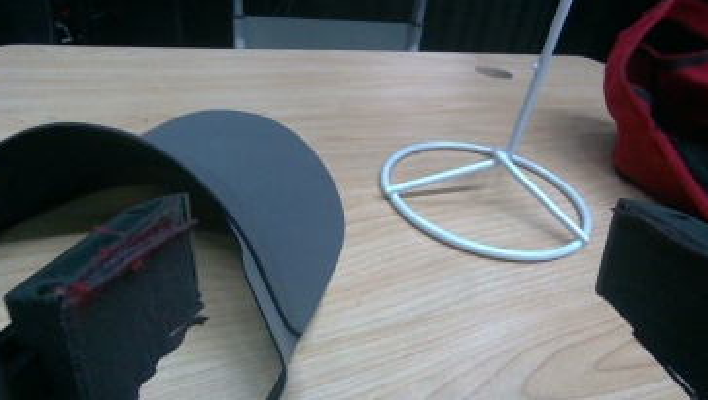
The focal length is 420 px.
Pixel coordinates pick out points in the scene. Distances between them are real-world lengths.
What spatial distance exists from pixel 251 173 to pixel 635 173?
0.920 feet

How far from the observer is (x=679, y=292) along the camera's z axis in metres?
0.073

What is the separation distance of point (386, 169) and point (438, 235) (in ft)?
0.228

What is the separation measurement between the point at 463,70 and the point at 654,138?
0.289 m

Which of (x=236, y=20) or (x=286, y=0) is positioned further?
(x=286, y=0)

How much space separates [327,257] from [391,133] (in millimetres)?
170

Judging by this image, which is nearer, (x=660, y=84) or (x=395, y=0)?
(x=660, y=84)

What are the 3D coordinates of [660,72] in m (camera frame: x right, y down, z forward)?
(0.257, -0.107, 0.348)

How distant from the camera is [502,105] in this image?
1.453 ft

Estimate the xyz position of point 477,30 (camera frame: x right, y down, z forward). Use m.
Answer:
(0.714, -0.984, 2.423)

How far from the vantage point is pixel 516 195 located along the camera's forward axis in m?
0.290

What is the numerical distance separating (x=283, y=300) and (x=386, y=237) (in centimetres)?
8.3

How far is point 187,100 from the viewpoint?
36.4cm

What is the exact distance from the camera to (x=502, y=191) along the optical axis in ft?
0.962

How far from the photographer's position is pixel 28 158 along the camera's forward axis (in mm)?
165

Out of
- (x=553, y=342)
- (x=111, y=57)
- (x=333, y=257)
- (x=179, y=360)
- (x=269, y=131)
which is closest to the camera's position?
(x=179, y=360)

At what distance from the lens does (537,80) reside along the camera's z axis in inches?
9.55

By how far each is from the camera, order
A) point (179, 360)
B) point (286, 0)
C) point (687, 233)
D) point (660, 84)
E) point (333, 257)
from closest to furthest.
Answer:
point (687, 233), point (179, 360), point (333, 257), point (660, 84), point (286, 0)

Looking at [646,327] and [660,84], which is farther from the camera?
[660,84]

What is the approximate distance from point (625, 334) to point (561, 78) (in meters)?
0.457

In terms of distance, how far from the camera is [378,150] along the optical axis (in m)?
0.322

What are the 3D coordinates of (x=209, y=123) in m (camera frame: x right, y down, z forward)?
(-0.088, -0.047, 0.257)

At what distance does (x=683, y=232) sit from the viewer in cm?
7.4
